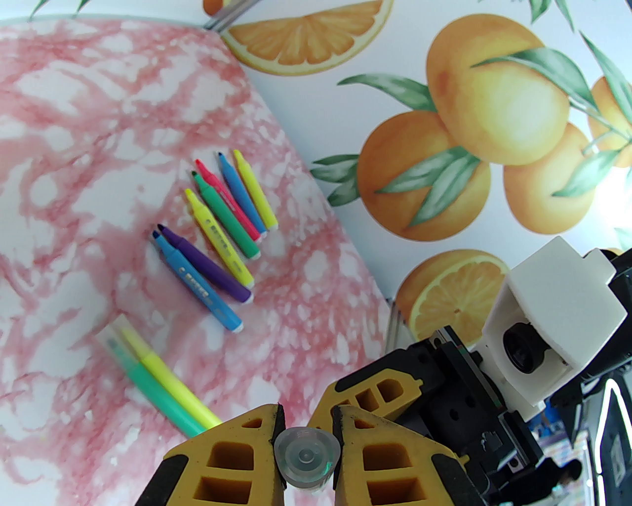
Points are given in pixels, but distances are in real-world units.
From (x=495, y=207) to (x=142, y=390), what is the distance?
0.654 metres

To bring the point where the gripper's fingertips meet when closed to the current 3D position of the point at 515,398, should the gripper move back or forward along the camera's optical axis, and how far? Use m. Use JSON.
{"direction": "forward", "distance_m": 0.030}

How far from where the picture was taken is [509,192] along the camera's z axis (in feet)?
1.841

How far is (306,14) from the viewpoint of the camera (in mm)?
515

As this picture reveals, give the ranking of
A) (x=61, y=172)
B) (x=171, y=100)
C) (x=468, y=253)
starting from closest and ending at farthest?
(x=61, y=172), (x=171, y=100), (x=468, y=253)

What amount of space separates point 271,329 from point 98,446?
234 mm

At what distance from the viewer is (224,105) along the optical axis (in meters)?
0.461

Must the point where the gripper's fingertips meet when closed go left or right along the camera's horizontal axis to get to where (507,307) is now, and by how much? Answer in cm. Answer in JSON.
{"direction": "right", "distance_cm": 6.9}

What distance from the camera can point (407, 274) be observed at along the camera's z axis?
706 mm

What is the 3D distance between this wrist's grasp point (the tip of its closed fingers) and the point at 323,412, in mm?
49

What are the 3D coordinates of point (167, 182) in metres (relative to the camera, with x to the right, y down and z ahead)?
(-0.142, -0.074, 0.314)

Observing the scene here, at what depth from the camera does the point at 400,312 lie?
0.756 m

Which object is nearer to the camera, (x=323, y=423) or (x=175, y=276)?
(x=323, y=423)

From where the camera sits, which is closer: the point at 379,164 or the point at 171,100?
the point at 171,100

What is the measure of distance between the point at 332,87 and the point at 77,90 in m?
0.462

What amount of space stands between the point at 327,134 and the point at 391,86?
0.159 meters

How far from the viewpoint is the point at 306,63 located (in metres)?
0.564

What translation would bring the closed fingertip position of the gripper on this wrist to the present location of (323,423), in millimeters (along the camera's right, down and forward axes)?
(12, 26, 37)

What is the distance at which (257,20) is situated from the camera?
0.542 metres

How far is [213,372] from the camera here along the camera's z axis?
0.275m

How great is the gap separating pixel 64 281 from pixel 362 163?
1.825 feet

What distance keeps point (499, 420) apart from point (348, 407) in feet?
0.287

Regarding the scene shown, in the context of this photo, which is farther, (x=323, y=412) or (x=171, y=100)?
(x=171, y=100)

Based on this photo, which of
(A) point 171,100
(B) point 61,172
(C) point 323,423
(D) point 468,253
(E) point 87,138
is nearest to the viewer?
(C) point 323,423

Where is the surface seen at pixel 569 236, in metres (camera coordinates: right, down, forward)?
(0.570, -0.039, 0.549)

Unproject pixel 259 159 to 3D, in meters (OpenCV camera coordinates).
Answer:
(-0.072, -0.144, 0.487)

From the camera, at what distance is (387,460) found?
0.070 meters
